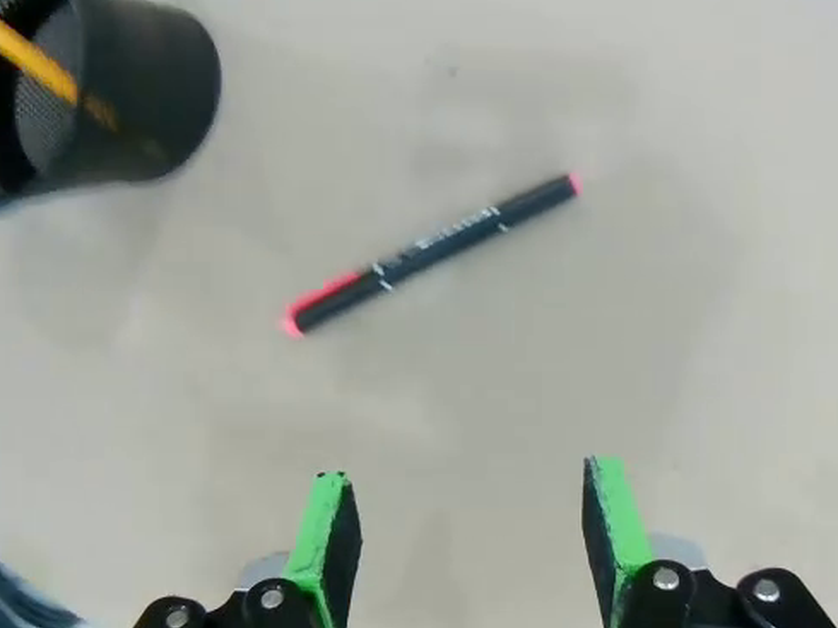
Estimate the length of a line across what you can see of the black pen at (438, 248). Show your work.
Physical span ≈ 13.2 cm
Endpoints: (285, 323), (576, 182)
Span in the image = √((576 - 285)² + (323 - 182)²) = 323 px
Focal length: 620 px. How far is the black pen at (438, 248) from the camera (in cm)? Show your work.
Distance = focal length · physical span / span in the image = 620 · 13.2 / 323 = 25.3 cm
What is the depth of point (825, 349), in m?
0.251
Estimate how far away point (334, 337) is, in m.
0.261
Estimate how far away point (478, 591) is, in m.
0.301
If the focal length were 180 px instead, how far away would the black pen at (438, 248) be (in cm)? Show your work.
Distance = focal length · physical span / span in the image = 180 · 13.2 / 323 = 7.4 cm
